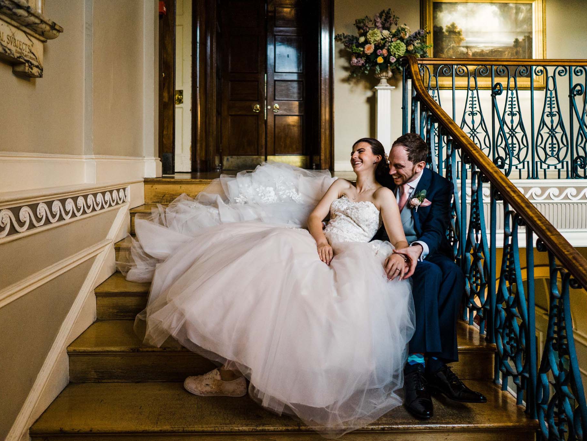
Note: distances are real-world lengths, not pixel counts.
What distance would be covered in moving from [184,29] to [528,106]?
15.9ft

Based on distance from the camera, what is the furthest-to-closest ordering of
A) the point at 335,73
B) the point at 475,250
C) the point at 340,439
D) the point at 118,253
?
the point at 335,73
the point at 118,253
the point at 475,250
the point at 340,439

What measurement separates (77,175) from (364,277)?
1.64 metres

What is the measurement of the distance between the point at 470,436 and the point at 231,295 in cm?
117

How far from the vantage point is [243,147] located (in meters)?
7.01

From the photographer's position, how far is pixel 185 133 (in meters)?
5.91

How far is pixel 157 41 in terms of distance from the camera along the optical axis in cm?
400

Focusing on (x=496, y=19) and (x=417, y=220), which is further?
(x=496, y=19)

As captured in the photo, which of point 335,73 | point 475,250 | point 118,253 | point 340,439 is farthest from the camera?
point 335,73

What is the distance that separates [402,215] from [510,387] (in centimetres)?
215

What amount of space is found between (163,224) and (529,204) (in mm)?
1972

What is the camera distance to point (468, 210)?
343 centimetres

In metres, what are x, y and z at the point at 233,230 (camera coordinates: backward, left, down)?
(-2.47, 0.32, 0.05)

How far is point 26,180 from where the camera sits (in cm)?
193

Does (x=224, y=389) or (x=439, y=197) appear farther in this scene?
(x=439, y=197)

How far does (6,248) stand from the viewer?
1705mm

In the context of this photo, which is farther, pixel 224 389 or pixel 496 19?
pixel 496 19

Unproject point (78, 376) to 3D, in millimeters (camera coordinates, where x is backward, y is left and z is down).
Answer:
(-2245, 1044, 756)

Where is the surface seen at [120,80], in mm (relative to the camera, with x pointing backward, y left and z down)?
(-3152, 1176, -951)

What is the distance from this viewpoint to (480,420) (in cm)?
196

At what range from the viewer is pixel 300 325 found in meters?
1.80

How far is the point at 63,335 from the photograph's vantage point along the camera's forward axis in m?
2.20

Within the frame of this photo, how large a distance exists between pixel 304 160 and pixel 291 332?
5.38 metres
